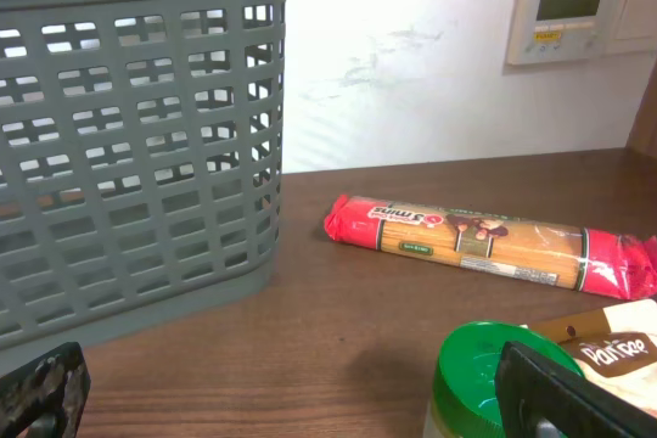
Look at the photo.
From the camera's point of view, does the green-lidded jar need to move closer or farther to get to the red-ended pasta pack?

farther

The green-lidded jar left of gripper?

No

Would you say the red-ended pasta pack sits to the left of the claw?

No

On screen, must the red-ended pasta pack move down or up to reach the green-lidded jar?

down

